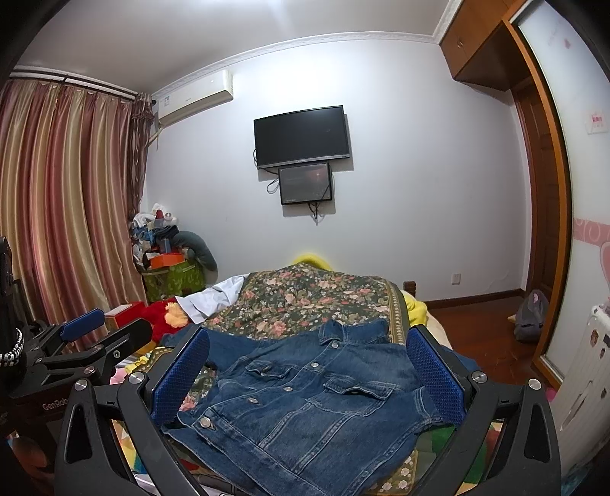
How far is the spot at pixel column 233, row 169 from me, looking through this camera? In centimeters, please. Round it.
~187cm

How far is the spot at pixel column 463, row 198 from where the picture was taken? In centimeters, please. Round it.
~159cm

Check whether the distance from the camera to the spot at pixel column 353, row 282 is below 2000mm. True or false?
true

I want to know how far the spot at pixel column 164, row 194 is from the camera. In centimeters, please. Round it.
~203cm

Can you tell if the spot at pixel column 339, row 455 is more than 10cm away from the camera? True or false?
true

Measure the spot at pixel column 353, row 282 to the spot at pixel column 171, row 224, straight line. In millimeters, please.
~1654mm

